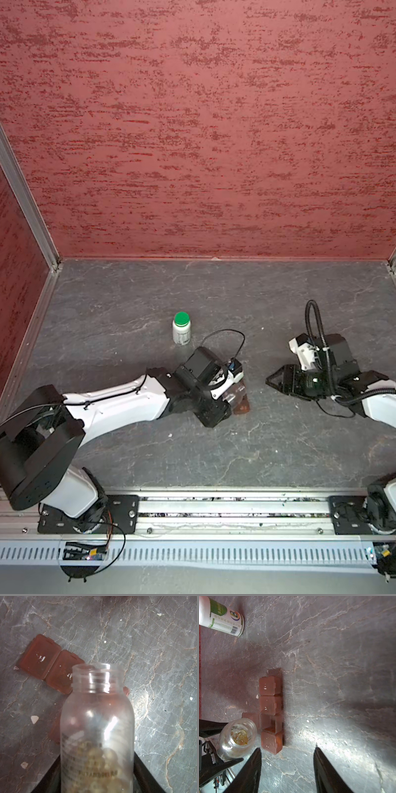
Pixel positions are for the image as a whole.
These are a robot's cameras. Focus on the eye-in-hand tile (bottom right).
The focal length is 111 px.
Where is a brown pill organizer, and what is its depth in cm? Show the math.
Position in the image: (271, 705)
Endpoints: (261, 677), (263, 748)
Size in the image = sqrt((263 - 261)^2 + (748 - 677)^2) = 71 px
Real size: about 11.3 cm
Distance from the camera = focal length * real size / size in the image = 111 * 11.3 / 71 = 17.7 cm
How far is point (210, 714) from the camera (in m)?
0.481
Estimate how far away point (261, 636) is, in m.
0.222
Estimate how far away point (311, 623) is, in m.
0.147
